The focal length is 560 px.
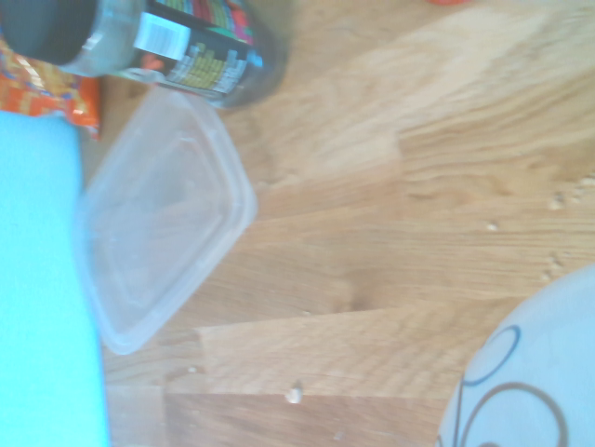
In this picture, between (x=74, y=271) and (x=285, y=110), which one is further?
(x=74, y=271)

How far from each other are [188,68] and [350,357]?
0.20 m

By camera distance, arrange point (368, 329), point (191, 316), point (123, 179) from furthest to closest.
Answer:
point (123, 179) → point (191, 316) → point (368, 329)

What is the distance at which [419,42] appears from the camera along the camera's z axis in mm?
322

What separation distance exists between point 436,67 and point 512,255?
0.11 meters

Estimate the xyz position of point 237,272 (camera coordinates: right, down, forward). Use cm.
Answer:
(-4.5, 3.5, 41.8)

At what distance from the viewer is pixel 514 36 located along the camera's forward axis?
28.8 centimetres

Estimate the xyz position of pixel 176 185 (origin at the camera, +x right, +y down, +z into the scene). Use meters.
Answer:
(-0.100, -0.033, 0.462)

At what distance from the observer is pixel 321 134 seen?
367 mm

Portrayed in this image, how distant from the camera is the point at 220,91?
36.7 centimetres

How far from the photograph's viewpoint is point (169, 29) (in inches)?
12.37

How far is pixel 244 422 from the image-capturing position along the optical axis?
41.4 cm

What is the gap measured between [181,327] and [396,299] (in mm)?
203

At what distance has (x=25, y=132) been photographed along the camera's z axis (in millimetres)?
551

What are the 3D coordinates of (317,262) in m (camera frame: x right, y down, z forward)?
(0.013, 0.024, 0.369)

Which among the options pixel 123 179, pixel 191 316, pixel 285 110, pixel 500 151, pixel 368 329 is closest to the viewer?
pixel 500 151

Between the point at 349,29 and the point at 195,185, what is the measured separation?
0.566 ft

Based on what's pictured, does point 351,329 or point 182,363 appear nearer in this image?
point 351,329

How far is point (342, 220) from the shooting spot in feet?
1.17

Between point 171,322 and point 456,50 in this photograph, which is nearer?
point 456,50

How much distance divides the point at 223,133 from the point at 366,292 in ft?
0.52

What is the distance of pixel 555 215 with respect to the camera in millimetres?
275

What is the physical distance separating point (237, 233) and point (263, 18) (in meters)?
0.15
